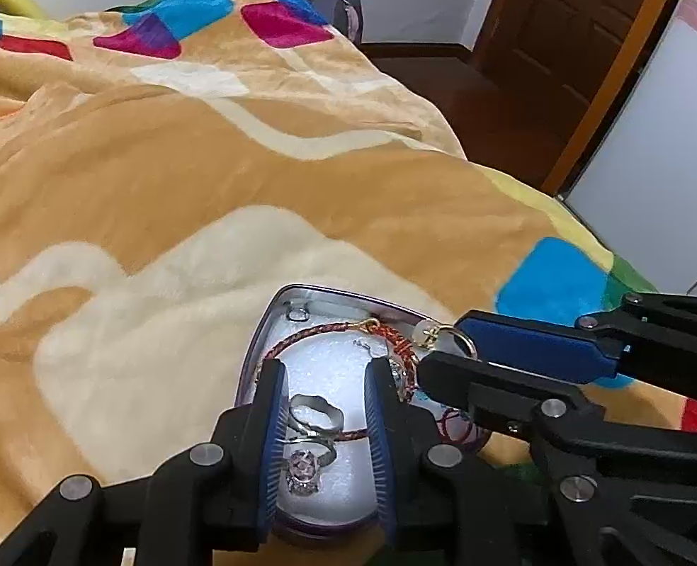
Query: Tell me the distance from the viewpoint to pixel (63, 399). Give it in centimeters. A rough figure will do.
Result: 14 centimeters
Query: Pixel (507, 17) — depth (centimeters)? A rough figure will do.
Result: 167 centimeters
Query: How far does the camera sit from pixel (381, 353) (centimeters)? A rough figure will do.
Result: 18 centimeters
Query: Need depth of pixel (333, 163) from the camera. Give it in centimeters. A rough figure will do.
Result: 26 centimeters
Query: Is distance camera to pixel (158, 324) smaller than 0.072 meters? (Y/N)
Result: N
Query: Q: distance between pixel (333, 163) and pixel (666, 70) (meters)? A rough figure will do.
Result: 1.05 meters
